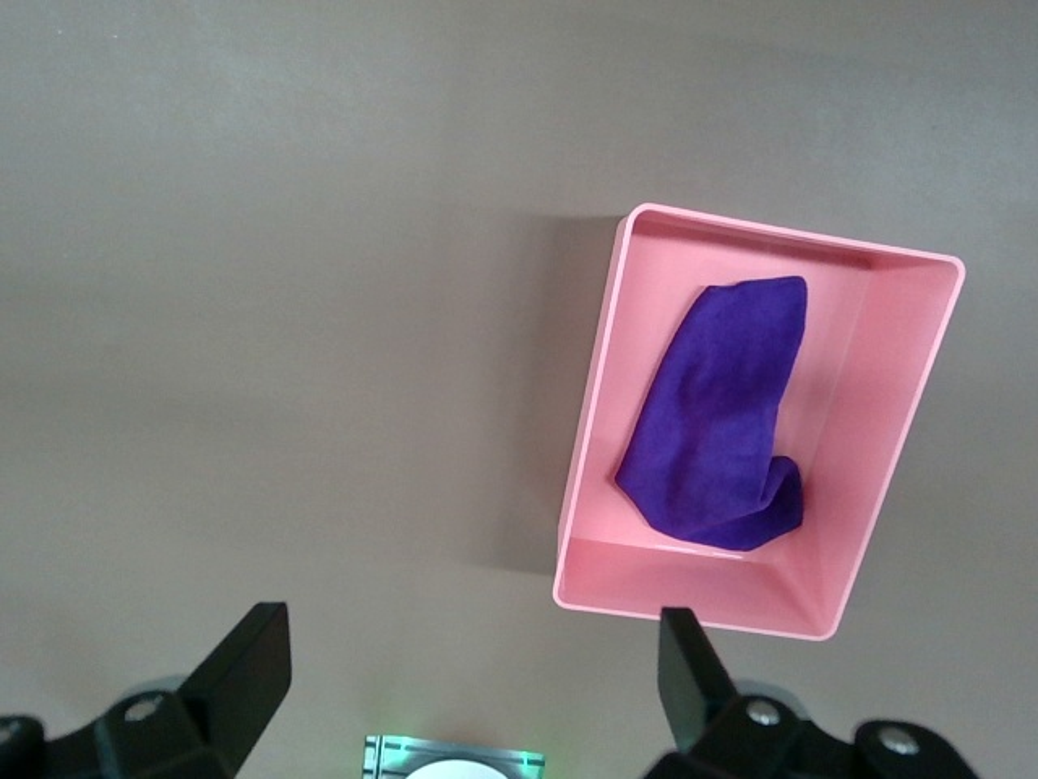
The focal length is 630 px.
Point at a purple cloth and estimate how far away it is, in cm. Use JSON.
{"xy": [701, 474], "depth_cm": 55.1}
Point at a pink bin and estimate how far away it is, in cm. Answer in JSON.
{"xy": [881, 301], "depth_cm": 51.0}
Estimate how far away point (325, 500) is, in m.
0.589
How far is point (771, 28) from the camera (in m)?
0.475
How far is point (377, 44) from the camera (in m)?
0.478
